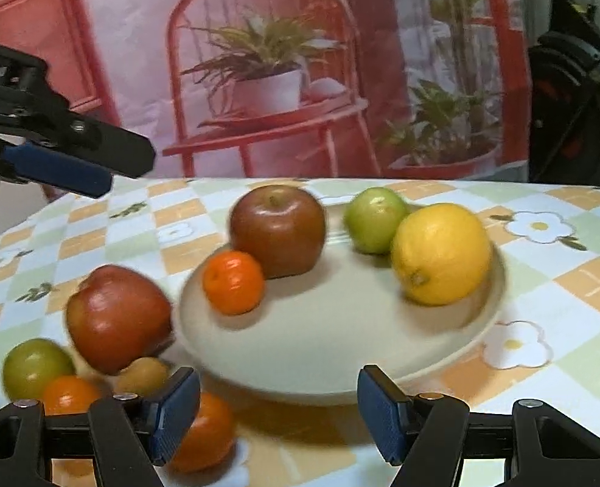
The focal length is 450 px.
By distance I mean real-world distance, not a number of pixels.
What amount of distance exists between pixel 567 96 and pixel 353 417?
1203mm

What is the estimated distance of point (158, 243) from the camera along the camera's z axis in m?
0.410

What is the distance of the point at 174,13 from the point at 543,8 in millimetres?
986

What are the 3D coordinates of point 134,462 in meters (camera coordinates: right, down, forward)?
(-0.028, 0.037, 0.067)

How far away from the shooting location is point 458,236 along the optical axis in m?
0.225

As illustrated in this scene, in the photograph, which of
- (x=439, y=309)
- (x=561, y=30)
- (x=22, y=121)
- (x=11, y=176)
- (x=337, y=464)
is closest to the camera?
(x=22, y=121)

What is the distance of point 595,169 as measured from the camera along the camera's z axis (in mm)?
1046

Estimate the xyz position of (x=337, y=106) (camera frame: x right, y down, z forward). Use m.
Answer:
(0.084, -0.306, 0.980)

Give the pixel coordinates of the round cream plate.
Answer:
[457,349]

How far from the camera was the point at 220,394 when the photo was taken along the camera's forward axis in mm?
225

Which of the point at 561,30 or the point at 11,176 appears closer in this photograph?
the point at 11,176

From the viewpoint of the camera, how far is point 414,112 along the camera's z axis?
104.1cm

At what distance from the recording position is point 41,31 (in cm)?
71.8

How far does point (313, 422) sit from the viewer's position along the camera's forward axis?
7.87 inches

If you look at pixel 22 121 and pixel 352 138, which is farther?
pixel 352 138

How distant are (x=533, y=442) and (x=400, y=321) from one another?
0.589 ft

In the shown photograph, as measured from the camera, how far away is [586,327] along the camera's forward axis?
213 millimetres

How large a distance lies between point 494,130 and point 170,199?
936mm
